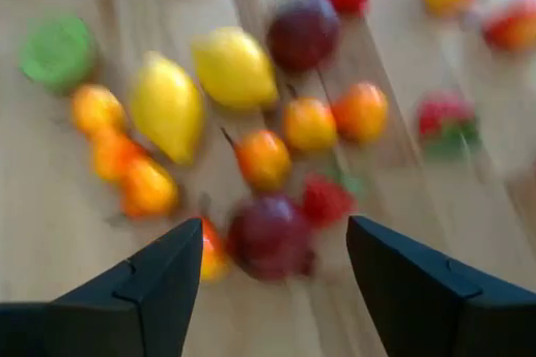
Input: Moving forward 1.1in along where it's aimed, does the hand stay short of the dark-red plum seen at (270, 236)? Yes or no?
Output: Yes.
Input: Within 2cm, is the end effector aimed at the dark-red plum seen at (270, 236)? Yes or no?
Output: No.
